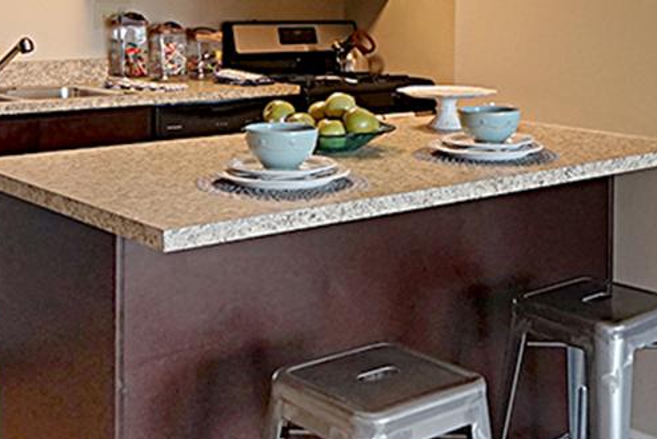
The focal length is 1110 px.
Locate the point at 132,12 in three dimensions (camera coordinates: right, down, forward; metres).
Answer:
(-0.86, -0.91, 4.95)

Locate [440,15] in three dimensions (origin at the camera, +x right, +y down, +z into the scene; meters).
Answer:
(0.52, -0.94, 5.07)

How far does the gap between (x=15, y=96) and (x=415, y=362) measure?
9.07 ft

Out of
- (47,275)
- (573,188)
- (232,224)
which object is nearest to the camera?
(232,224)

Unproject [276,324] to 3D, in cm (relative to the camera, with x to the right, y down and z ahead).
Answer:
(-11, 22, 240)

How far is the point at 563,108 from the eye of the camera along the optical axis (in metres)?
3.33

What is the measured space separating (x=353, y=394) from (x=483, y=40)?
1890mm

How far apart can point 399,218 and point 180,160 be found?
54 cm

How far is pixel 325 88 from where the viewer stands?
4.79 meters

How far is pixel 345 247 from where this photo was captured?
8.24ft

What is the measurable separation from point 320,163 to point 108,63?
271 centimetres

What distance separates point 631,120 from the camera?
313 centimetres

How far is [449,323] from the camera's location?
9.01 feet

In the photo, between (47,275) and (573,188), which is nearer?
(47,275)

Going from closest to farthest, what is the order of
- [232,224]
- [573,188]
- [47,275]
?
[232,224] → [47,275] → [573,188]

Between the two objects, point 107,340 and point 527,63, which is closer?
point 107,340

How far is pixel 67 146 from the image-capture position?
417cm

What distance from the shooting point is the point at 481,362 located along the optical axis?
284 centimetres

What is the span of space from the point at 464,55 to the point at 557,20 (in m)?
0.42

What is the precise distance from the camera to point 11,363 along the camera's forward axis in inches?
100

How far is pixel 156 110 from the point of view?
437 centimetres

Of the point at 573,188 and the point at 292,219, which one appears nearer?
the point at 292,219

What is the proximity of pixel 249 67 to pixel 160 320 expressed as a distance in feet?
10.4
